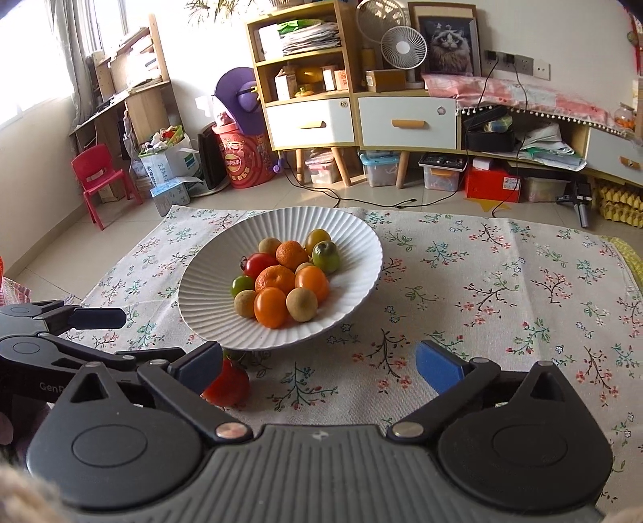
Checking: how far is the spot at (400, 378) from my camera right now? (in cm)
Its depth is about 22.3 cm.
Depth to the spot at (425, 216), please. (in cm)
38.4 cm or so.
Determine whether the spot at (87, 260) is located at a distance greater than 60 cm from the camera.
Yes
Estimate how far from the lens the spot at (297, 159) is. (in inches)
About 49.4 in.
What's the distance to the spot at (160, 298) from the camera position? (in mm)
That's 350 mm.
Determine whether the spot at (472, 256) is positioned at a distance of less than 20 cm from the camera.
No
